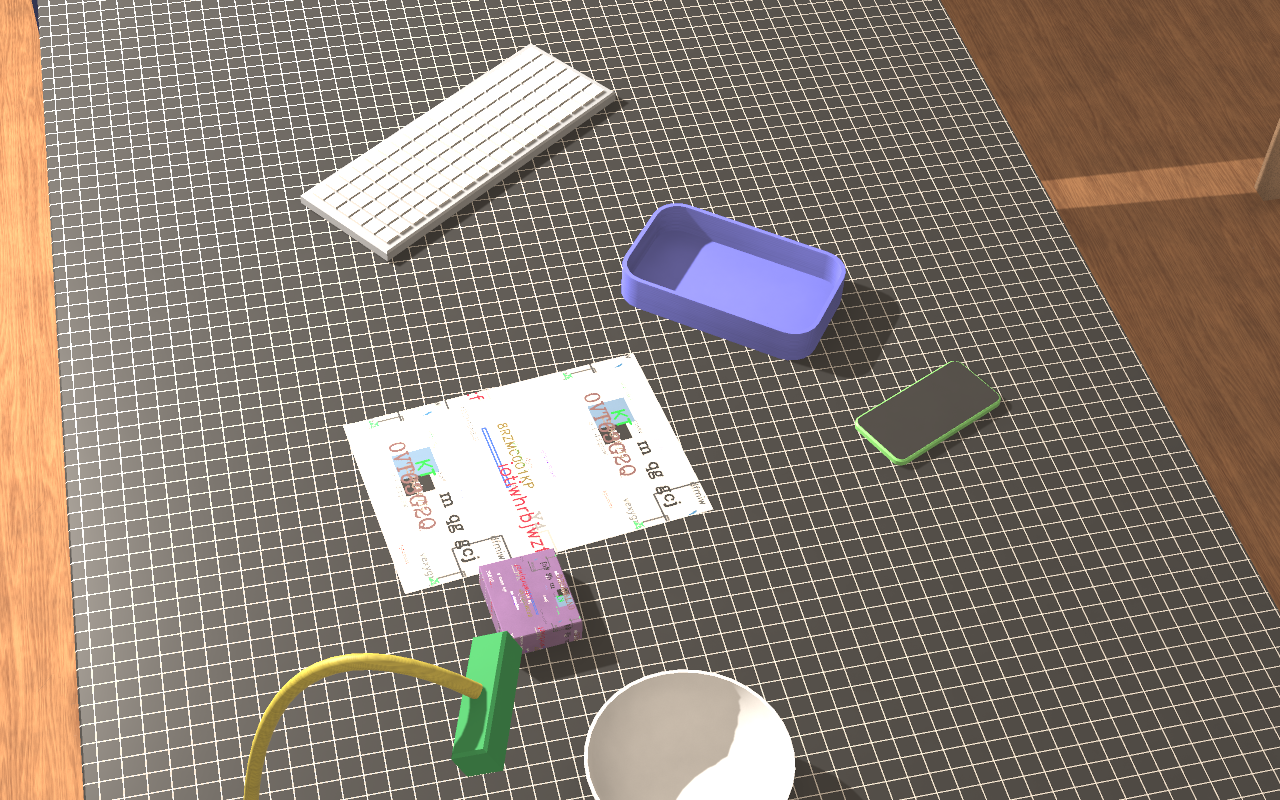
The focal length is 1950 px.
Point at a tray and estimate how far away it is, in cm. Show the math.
Location: (733, 281)
Endpoints: (632, 244), (832, 315)
Apparent size = √((832 − 632)² + (315 − 244)²) = 212 px
True size ≈ 22.3 cm
Distance = focal length × true size ÷ apparent size = 1950 × 22.3 ÷ 212 = 205.1 cm
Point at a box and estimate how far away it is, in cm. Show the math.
Location: (531, 600)
Endpoints: (515, 557), (545, 647)
Apparent size = √((545 − 515)² + (647 − 557)²) = 95 px
True size ≈ 8.8 cm
Distance = focal length × true size ÷ apparent size = 1950 × 8.8 ÷ 95 = 180.6 cm
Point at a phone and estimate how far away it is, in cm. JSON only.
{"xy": [927, 412], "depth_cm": 189.6}
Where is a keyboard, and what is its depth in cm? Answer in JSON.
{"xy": [457, 151], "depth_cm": 211.1}
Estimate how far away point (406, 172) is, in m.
2.083
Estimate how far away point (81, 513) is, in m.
1.779
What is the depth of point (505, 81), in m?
2.192
